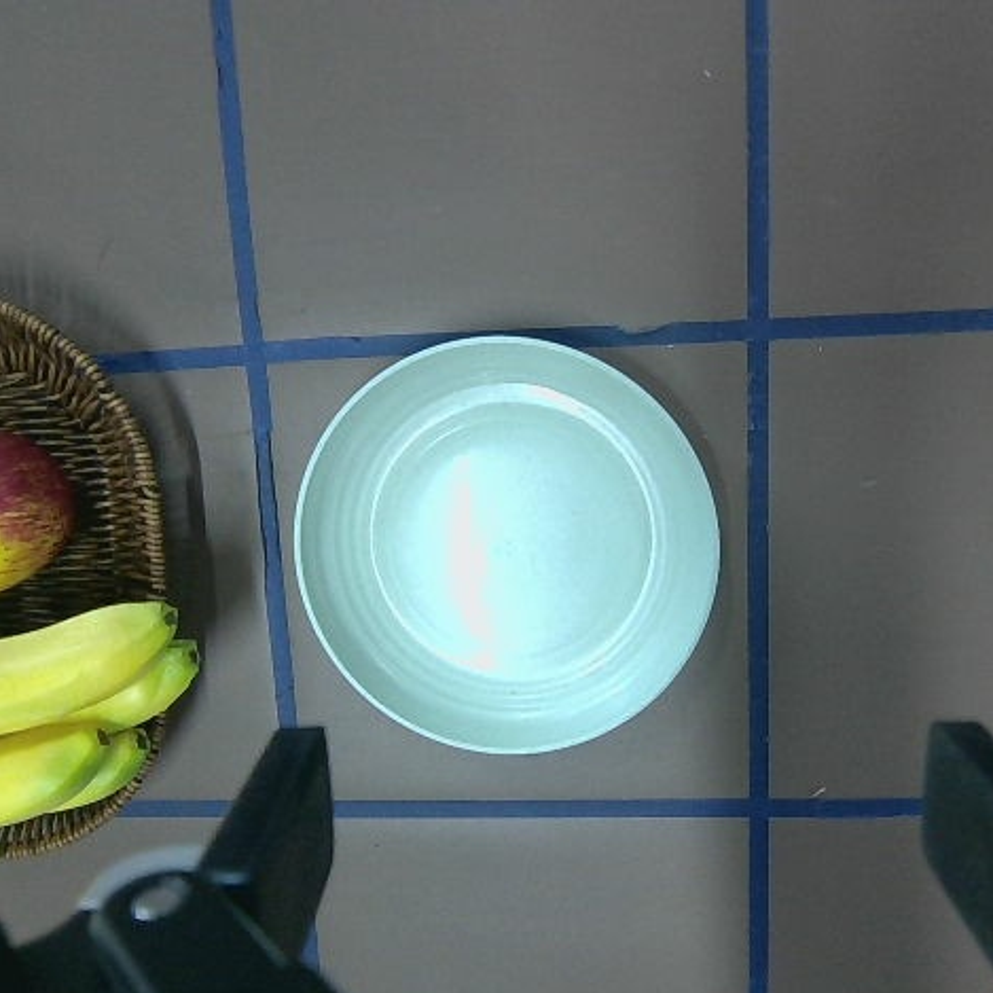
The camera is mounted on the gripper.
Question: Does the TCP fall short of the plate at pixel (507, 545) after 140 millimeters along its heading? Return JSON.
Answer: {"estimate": true}

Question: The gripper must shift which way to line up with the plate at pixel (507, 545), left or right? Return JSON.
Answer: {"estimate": "left"}

